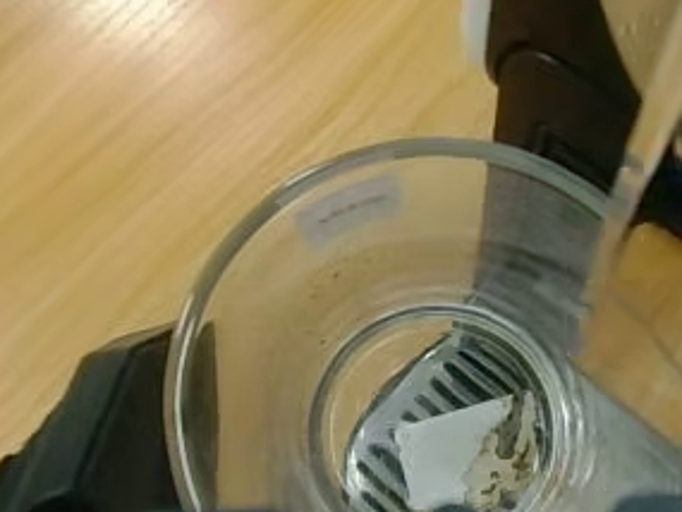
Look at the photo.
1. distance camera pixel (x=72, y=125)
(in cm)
25.4 centimetres.
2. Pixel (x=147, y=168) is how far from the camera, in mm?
245 millimetres.
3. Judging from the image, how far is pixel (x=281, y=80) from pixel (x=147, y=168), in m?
0.053 metres.
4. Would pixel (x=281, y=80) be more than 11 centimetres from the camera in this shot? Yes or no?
Yes.
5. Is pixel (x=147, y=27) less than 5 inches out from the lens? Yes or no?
No.
